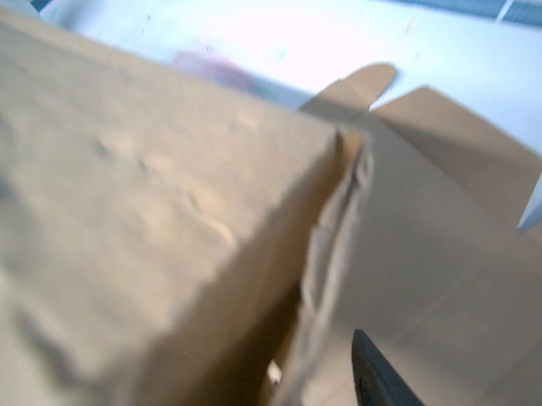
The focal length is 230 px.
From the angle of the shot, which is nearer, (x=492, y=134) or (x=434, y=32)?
(x=492, y=134)

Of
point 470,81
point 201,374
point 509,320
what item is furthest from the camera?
point 470,81

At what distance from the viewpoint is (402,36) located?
267 millimetres

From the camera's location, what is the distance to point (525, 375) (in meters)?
0.136

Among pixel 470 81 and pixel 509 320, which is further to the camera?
pixel 470 81

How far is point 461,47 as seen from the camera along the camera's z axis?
24.3 cm

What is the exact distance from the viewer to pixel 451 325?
0.508ft

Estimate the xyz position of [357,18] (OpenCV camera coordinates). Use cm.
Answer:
(11.1, -21.9, 29.4)

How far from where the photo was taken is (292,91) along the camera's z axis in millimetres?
271

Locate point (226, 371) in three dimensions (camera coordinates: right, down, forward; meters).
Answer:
(-0.023, 0.084, 0.120)

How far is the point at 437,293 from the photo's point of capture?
164 mm

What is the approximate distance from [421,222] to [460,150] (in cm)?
7.6

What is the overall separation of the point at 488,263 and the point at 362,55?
0.777 ft

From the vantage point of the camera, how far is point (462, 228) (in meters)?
0.175

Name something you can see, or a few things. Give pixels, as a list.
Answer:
- upturned panel [164,210]

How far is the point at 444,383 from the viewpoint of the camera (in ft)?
0.472

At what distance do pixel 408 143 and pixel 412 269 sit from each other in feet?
0.363

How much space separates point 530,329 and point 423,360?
7.6 cm
